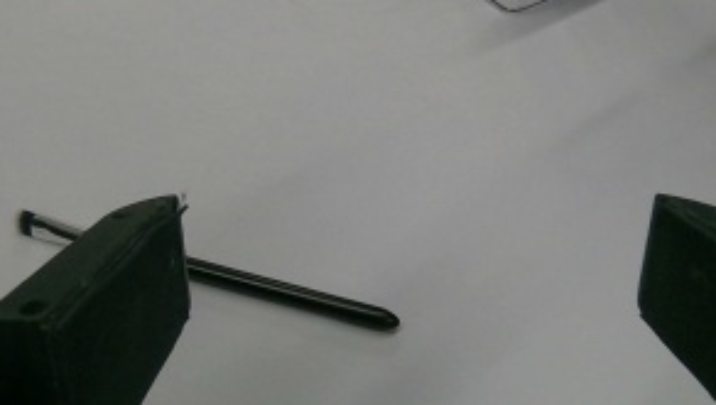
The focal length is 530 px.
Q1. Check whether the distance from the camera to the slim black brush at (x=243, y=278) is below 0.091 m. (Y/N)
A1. N

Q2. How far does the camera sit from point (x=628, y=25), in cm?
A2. Close to 31.2 cm.

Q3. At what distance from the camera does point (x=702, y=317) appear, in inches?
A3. 2.8 in or so.

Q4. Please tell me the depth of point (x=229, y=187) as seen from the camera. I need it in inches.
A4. About 8.8 in from the camera.

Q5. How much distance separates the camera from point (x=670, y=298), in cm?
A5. It's 7.7 cm away.

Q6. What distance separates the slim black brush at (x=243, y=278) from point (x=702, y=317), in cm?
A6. Best guess: 15.1 cm.

